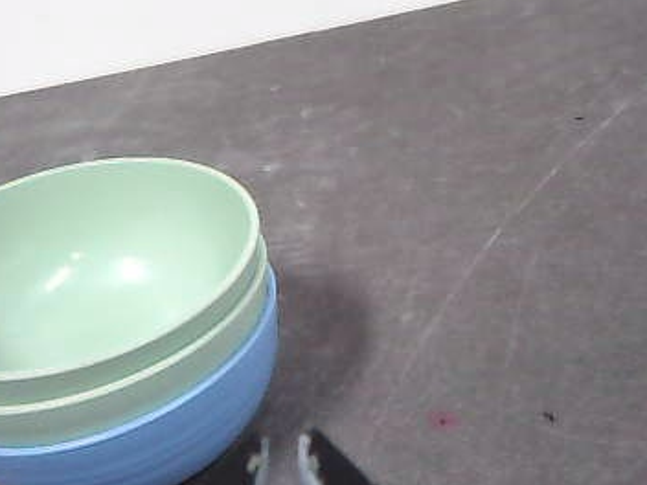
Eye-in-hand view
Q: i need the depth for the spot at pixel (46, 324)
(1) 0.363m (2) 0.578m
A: 1
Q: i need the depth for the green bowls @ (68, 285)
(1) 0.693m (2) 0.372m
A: 2
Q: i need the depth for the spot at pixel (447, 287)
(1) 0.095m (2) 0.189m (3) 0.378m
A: 3
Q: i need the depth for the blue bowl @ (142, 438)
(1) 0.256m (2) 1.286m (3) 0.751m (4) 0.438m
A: 1
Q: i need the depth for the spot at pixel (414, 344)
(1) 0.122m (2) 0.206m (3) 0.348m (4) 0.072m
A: 3
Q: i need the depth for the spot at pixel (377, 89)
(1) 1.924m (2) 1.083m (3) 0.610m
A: 3
